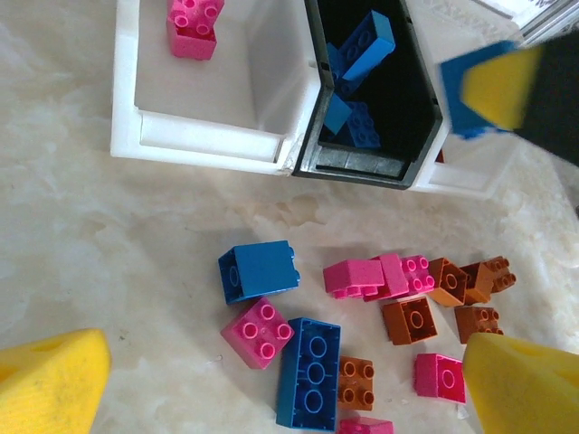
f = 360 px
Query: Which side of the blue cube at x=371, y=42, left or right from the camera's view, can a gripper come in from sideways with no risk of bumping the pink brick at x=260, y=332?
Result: right
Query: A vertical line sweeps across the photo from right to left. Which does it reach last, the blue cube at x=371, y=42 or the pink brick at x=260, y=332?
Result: the pink brick
